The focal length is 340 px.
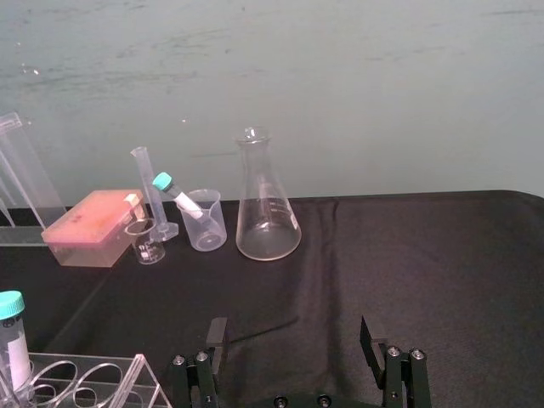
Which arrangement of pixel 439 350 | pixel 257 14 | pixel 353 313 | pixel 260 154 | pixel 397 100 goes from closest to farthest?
pixel 439 350 → pixel 353 313 → pixel 260 154 → pixel 257 14 → pixel 397 100

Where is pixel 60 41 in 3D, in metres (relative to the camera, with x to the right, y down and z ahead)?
(-0.457, -0.358, 0.705)

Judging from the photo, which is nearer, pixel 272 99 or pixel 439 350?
pixel 439 350

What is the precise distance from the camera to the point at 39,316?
1.237 ft

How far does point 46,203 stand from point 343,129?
55.9 cm

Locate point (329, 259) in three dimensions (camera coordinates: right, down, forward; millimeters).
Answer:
(65, 61, 404)

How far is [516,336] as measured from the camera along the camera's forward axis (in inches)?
11.53

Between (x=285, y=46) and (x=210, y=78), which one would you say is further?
(x=210, y=78)

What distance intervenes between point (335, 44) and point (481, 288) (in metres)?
0.503

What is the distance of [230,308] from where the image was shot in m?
0.356

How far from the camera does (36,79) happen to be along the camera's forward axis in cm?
75.9

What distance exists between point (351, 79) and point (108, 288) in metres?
0.566

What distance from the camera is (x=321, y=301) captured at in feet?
1.153

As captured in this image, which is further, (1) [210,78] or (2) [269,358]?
(1) [210,78]

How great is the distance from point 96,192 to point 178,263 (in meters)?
0.193

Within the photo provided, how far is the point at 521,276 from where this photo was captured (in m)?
0.349

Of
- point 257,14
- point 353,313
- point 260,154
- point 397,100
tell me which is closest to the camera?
point 353,313

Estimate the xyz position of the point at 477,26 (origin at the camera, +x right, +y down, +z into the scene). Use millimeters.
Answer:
(358, -325, 589)

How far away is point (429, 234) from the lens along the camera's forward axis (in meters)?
0.422

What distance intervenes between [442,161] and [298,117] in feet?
1.077

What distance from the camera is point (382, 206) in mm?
487

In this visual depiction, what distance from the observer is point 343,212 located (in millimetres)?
486

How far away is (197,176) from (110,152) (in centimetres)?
22.9
